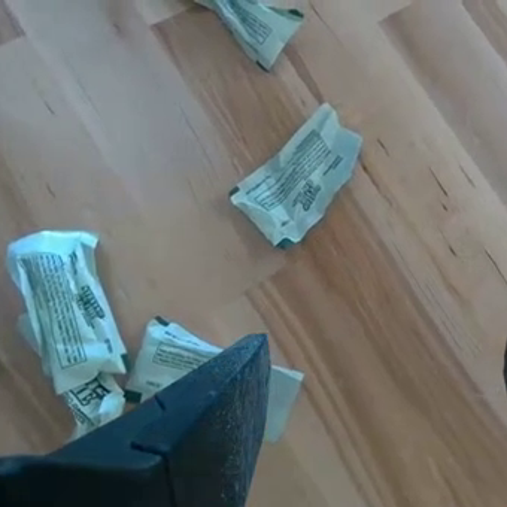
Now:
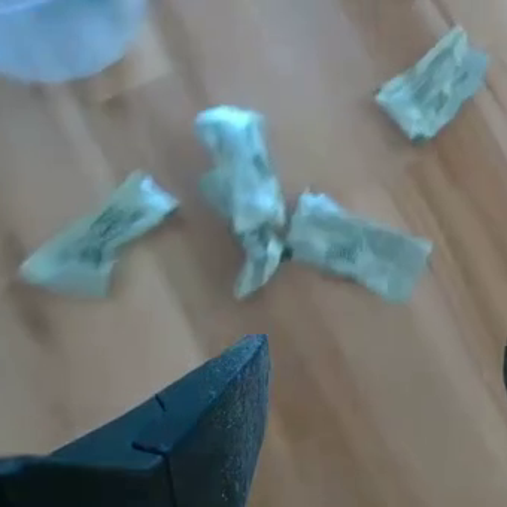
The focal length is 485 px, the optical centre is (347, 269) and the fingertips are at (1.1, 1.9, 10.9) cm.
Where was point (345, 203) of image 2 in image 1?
[200, 329]
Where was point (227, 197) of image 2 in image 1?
[45, 350]
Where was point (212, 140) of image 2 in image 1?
[22, 277]
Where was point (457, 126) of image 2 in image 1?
[329, 221]
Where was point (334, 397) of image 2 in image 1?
out of view
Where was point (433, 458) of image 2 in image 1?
out of view
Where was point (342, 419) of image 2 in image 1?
out of view
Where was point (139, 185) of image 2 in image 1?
out of view
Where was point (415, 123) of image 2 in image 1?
[279, 224]
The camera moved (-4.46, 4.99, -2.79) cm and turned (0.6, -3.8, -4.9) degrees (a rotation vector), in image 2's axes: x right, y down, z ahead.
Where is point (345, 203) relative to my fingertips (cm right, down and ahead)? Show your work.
In image 1: (200, 329)
Lens distortion: small
With the camera's turn undone = (200, 329) rotated by (-0.6, 3.8, 4.9) degrees = (230, 322)
Parallax in y = 322 − 203 = 119 px
Pixels from centre = 322 − 269 = 53 px
Depth = (focal length × move down − pixels from centre × move ahead) / parallax = (485 × 4.99 − 53 × (-2.79)) / 119 = (2420.15 − (-147.87)) / 119 = 2568.02 / 119 = 21.6 cm
Right of the camera = (x − centre x) × depth / focal length = (345 − 347) × 21.6 / 485 = -0.1 cm
Down from the camera = (y − centre y) × depth / focal length = (203 − 269) × 21.6 / 485 = -2.9 cm
From the fingertips = (right, down, depth) − fingertips = (-0.1, -2.9, 21.6) − (1.1, 1.9, 10.9) = (-1.2, -4.8, 10.7) cm
Between the fingers? no
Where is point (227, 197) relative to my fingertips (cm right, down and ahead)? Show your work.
In image 1: (45, 350)
Lens distortion: small
With the camera's turn undone = (45, 350) rotated by (-0.6, 3.8, 4.9) degrees = (82, 328)
Parallax in x = 82 − 227 = -145 px
Pixels from centre = 82 − 347 = -265 px
Depth = (focal length × move right − pixels from centre × move ahead) / parallax = (485 × (-4.46) − (-265) × (-2.79)) / (-145) = (-2163.1 − 739.35) / (-145) = -2902.45 / (-145) = 20.0 cm
Right of the camera = (x − centre x) × depth / focal length = (227 − 347) × 20.0 / 485 = -4.9 cm
Down from the camera = (y − centre y) × depth / focal length = (197 − 269) × 20.0 / 485 = -3.0 cm
From the fingertips = (right, down, depth) − fingertips = (-4.9, -3.0, 20.0) − (1.1, 1.9, 10.9) = (-6.0, -4.9, 9.1) cm
Between the fingers? no
